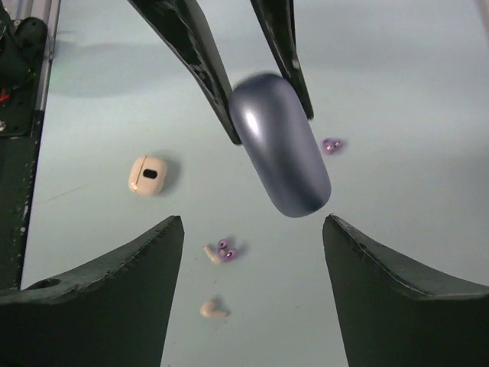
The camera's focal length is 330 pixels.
**Depth to the beige case, please. (Unit: centimetres) Format: JSON**
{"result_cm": 43}

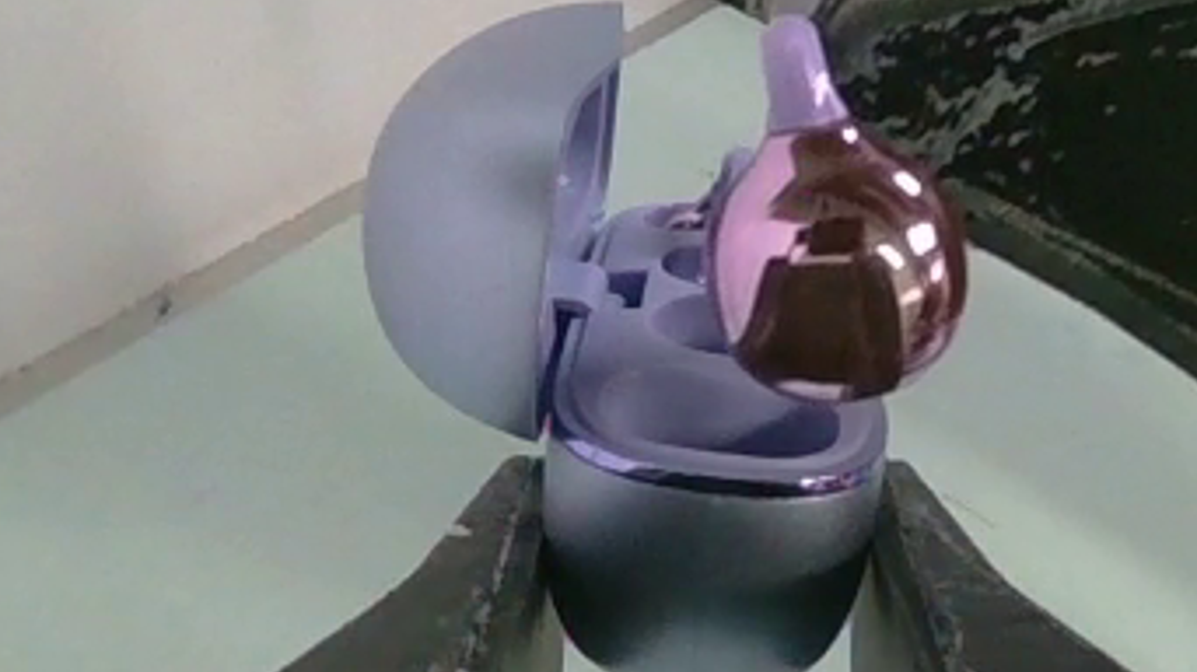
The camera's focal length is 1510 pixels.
**Depth to the rounded lilac plastic charging case, please. (Unit: centimetres) Format: JSON**
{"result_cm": 11}

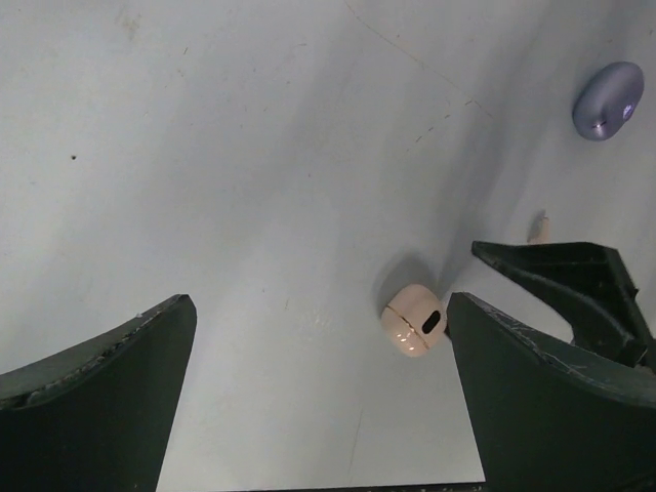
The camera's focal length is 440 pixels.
**Depth to the glossy earbud at [413, 313], please. (Unit: centimetres) Format: JSON**
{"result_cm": 30}

